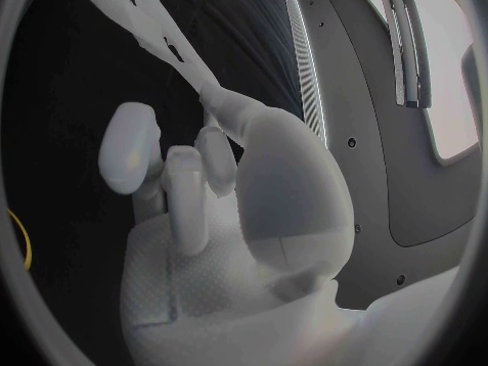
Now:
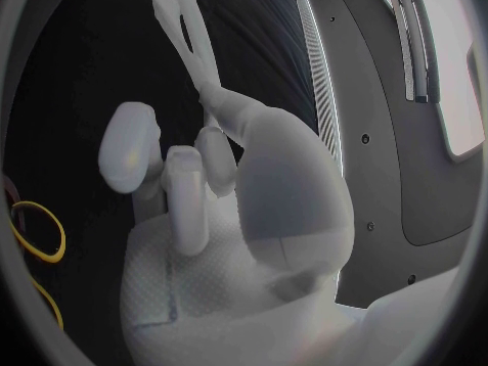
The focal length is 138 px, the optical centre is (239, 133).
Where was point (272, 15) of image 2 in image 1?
[262, 17]
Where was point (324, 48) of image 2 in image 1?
[313, 52]
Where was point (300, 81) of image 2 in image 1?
[287, 83]
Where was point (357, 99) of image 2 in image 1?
[344, 104]
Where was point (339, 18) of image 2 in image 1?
[328, 24]
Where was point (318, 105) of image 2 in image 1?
[305, 109]
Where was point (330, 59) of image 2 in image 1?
[318, 63]
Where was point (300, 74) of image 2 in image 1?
[287, 76]
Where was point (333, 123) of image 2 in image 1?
[319, 127]
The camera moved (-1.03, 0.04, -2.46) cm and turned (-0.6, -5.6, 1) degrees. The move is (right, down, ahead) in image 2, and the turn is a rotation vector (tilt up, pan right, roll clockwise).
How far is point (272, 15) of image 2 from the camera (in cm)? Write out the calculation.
Match in image 1: (262, 17)
Lens distortion: too large to triangulate
Depth: about 113.1 cm
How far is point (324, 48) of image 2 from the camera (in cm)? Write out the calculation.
Match in image 1: (313, 52)
Lens distortion: too large to triangulate
Depth: about 144.3 cm
